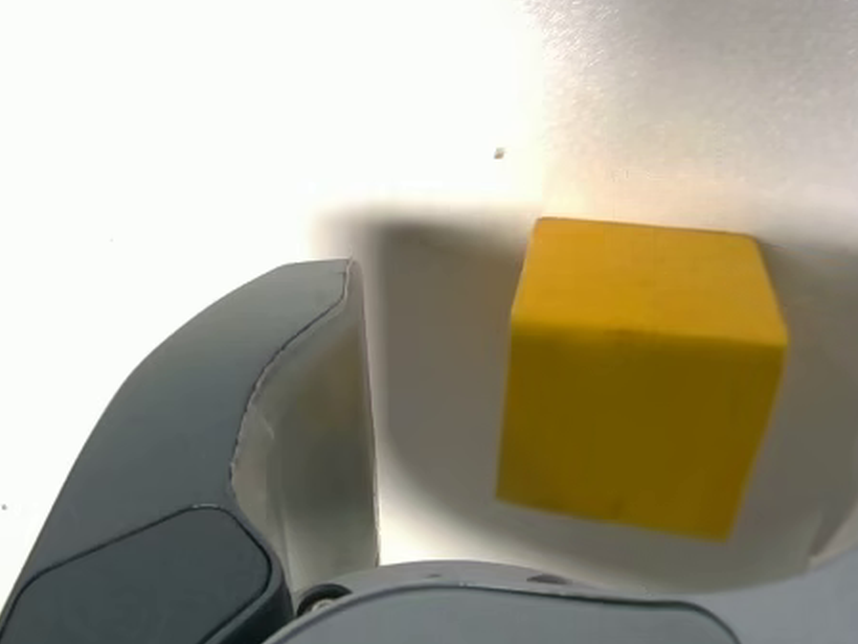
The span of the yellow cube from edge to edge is 3.9 centimetres.
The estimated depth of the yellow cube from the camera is 11.4 centimetres.
